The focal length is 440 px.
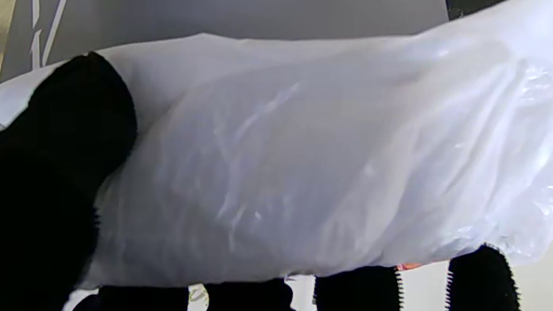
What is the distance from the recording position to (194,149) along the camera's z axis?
3.43 inches

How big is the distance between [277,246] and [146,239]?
2.8 cm

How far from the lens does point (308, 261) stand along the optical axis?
9.6 cm

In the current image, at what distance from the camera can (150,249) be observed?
90mm

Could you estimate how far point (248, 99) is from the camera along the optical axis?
89mm

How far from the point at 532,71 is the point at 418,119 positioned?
1.02 inches

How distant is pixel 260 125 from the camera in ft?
0.294

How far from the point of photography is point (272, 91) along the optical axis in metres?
0.090

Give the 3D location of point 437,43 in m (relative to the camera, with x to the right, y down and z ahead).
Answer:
(0.032, -0.023, 0.094)

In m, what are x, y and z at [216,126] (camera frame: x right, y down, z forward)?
(-0.012, -0.006, 0.088)

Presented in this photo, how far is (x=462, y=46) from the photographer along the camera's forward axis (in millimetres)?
95

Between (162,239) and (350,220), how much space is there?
0.040 m

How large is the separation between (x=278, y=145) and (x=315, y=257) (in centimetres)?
2.6

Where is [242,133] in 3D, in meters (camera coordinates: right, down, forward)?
(-0.007, -0.005, 0.089)

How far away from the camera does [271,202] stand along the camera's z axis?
3.61 inches

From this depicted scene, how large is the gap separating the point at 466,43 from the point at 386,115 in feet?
0.071

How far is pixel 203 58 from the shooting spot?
88 millimetres
